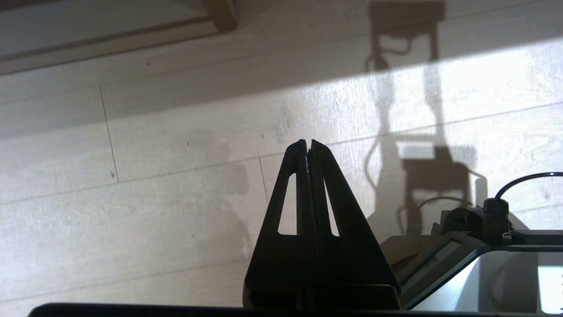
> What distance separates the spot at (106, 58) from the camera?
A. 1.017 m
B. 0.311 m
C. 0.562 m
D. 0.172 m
C
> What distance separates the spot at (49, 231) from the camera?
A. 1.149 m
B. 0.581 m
B
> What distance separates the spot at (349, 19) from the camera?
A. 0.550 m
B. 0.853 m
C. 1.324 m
A
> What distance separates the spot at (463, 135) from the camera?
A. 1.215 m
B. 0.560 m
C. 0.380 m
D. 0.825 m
B
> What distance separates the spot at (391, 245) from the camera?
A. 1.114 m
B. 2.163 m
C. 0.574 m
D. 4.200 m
C
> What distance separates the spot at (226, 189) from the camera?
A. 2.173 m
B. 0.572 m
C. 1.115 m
B
